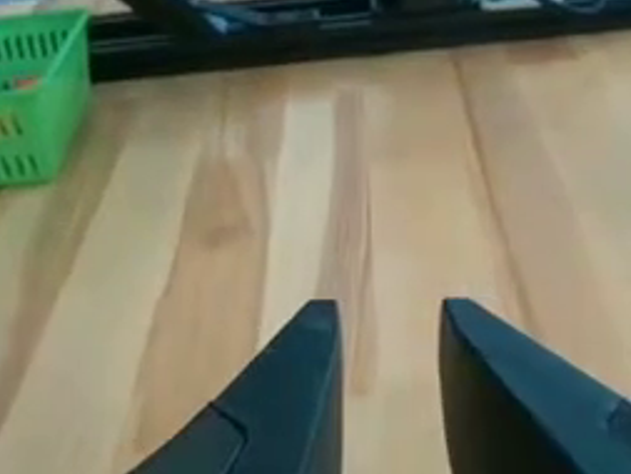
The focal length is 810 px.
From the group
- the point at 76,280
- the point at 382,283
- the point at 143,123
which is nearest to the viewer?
the point at 382,283

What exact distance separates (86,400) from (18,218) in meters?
0.14

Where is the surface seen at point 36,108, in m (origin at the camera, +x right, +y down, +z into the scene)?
(-0.133, -0.061, 0.386)

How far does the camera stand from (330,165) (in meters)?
0.40

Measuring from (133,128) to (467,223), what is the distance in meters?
0.21

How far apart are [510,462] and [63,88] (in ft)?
1.26

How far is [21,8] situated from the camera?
65.3cm

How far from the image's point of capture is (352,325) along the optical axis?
0.30m

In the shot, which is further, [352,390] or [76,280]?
[76,280]

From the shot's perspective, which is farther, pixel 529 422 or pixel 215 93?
pixel 215 93

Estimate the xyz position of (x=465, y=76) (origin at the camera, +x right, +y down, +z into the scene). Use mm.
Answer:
(86, -92, 461)

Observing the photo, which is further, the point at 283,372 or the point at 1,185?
the point at 1,185

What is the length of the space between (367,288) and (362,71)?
20.3 cm

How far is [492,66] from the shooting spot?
0.47m

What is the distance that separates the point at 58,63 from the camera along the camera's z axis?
0.40 meters

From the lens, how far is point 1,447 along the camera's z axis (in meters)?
0.28

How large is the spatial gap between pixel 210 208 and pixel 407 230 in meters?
0.10

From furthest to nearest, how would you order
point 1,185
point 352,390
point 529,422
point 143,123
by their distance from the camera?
point 143,123, point 1,185, point 352,390, point 529,422

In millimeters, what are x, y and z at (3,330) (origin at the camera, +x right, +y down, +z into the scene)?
(-123, 37, 326)

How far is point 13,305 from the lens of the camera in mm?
339

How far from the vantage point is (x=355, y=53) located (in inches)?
19.66

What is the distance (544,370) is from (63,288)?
29.1cm

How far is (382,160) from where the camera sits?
1.301 ft
